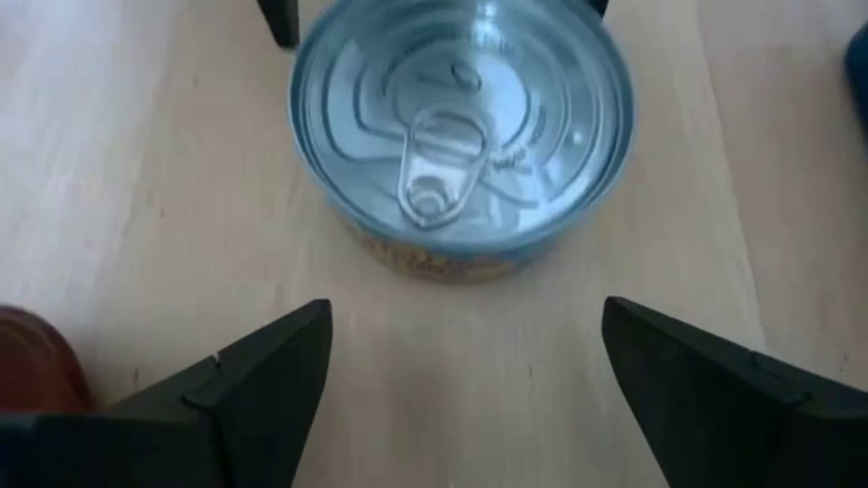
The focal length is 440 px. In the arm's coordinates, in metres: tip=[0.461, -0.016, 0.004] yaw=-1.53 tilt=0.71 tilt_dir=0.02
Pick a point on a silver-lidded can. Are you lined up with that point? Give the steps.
Silver-lidded can: pixel (463, 117)
Going straight down, the gripper lands at: (468, 325)
Error right in the picture ≈ -0.003 m
Error up in the picture ≈ 0.044 m
Picture right, in the arm's axes = (cos(yaw), sin(yaw)) = (cos(-1.53), sin(-1.53)) = (0.041, -0.999)
Picture up, in the arm's axes = (-sin(yaw), cos(yaw)) = (0.999, 0.041)
Move = error right * picture right + error up * picture up = -0.003 * (0.041, -0.999) + 0.044 * (0.999, 0.041) = (0.044, 0.005) m
New position = tip + move = (0.461, -0.016) + (0.044, 0.005) = (0.505, -0.011) m
Length of the move = sqrt(0.044^2 + 0.005^2) = 0.044 m
Lined up (within 0.02 m)? 0.044 >= 0.02, so no
